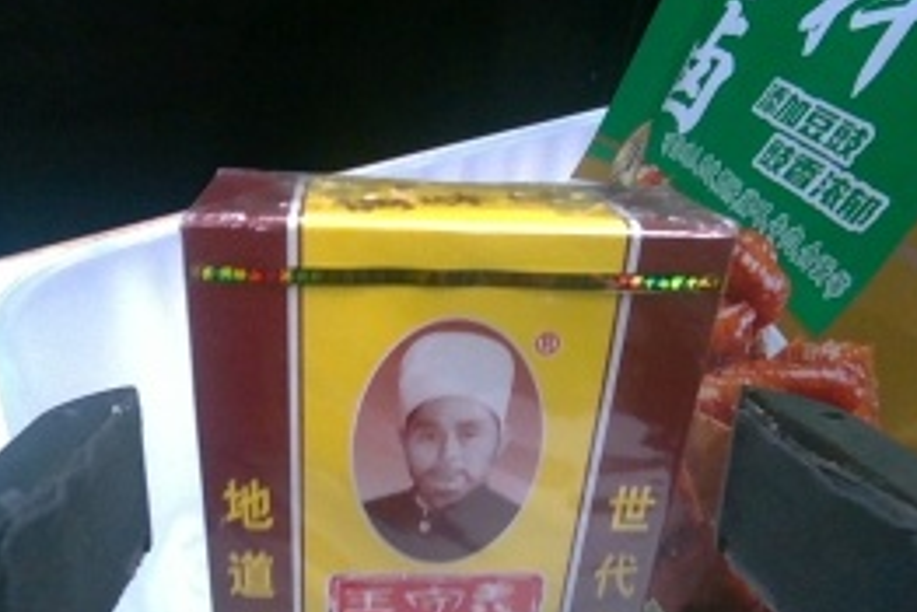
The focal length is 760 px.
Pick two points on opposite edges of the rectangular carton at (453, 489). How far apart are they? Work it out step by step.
True size ≈ 5.8 cm
Edges: (204, 489), (677, 489)
Size in the image = 677 − 204 = 473 px
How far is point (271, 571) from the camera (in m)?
0.097
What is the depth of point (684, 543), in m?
0.132
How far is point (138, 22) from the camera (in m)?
1.028
